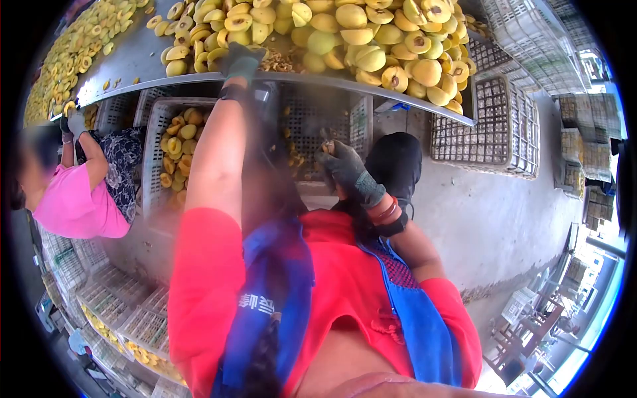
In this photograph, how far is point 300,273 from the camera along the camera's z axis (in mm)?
224

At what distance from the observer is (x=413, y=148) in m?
0.450

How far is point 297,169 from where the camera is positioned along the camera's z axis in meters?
0.882

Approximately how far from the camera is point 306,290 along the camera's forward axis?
209 mm

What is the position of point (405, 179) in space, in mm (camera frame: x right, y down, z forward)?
(199, -27, 459)

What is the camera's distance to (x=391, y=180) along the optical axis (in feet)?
1.588

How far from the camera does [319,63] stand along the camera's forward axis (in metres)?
0.444

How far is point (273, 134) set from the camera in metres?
0.808

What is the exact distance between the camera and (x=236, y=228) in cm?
23.2

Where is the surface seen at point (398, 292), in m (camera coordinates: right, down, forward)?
(0.104, 0.136, 0.237)

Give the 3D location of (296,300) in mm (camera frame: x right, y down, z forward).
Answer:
(-26, 116, 194)

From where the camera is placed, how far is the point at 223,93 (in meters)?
0.311
